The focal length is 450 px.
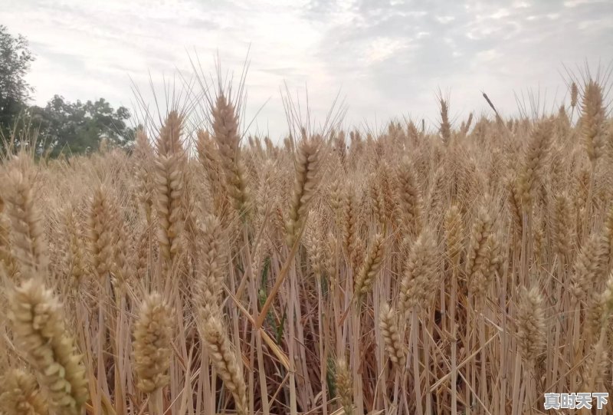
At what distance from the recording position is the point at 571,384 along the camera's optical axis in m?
1.90

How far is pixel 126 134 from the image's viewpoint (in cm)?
208

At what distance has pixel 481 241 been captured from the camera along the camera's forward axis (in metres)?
1.72

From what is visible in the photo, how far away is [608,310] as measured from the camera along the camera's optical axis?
5.05 ft

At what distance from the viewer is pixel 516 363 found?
169cm

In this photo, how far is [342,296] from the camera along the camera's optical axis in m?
2.72

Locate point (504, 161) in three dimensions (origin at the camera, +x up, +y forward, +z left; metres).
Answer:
(0.27, 2.68, -1.17)

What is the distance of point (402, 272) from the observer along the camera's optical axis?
2.68m

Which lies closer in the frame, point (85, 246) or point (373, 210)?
point (85, 246)

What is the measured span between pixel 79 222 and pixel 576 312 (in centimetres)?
213

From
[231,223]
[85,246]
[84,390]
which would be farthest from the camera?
[85,246]

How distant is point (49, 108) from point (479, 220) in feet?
111

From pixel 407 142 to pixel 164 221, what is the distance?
3.19 meters

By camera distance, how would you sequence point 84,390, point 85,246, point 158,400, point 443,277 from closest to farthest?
point 84,390, point 158,400, point 85,246, point 443,277

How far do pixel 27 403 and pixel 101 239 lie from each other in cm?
56

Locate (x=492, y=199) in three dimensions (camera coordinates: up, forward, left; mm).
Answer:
(39, 2084, -856)

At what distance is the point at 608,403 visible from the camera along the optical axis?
2094 millimetres

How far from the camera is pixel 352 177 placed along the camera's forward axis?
252 cm

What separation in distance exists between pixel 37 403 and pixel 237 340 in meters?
0.63

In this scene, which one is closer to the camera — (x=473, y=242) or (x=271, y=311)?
(x=473, y=242)

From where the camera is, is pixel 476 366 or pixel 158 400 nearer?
pixel 158 400

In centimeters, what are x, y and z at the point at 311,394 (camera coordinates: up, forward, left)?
(-90, 218, -2)

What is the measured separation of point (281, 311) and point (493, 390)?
1.29m
